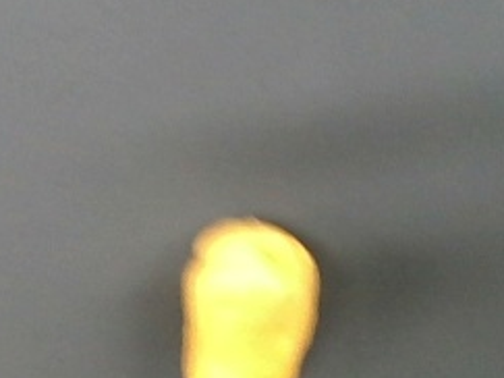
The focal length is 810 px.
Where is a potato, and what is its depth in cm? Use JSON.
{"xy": [252, 314], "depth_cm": 34.6}
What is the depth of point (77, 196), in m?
0.381
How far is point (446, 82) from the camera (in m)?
0.369
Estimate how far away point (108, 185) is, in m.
0.380
